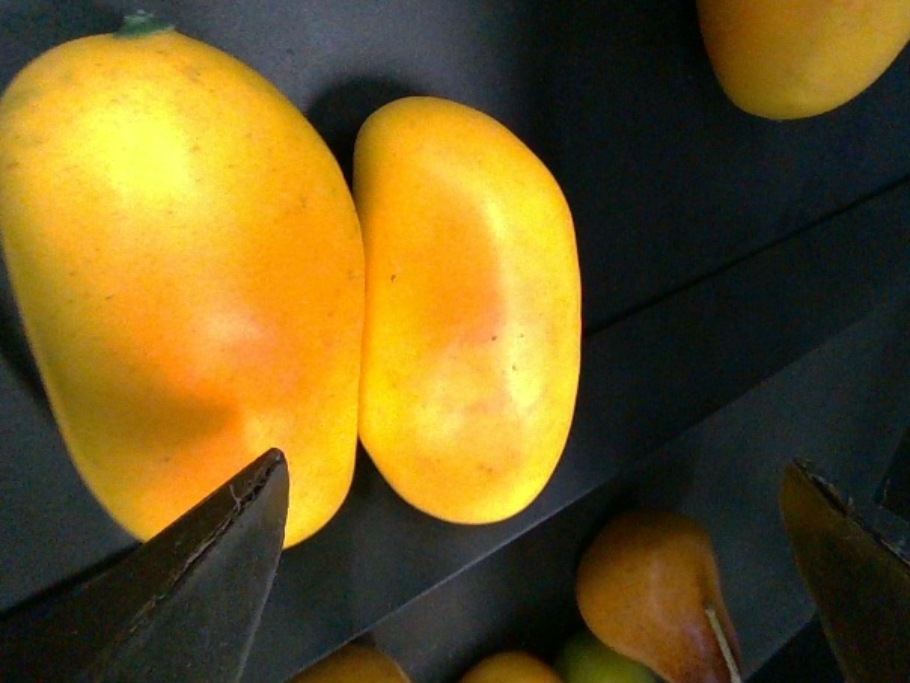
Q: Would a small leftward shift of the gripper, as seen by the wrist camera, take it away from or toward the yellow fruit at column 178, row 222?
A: Toward
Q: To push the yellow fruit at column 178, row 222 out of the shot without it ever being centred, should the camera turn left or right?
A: Right
